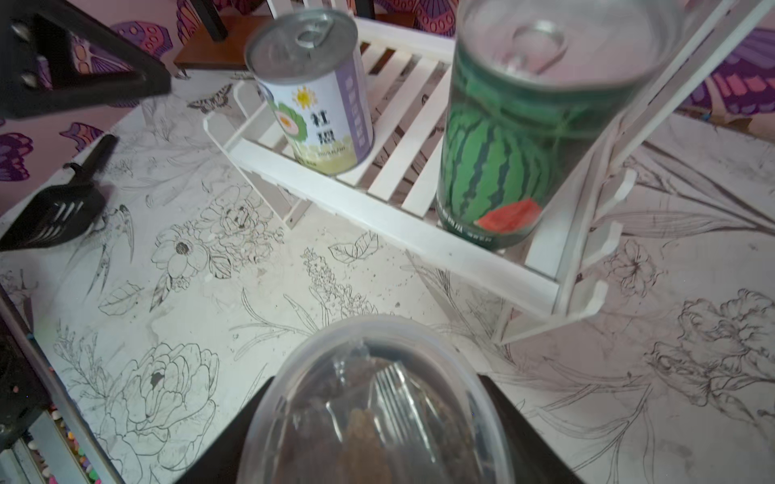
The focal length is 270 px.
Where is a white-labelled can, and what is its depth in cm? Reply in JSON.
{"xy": [319, 121], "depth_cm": 18.7}
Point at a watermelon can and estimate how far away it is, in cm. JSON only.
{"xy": [491, 176], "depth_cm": 12.9}
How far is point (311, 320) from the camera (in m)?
0.32
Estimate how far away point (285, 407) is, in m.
0.08
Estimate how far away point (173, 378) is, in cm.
30.9
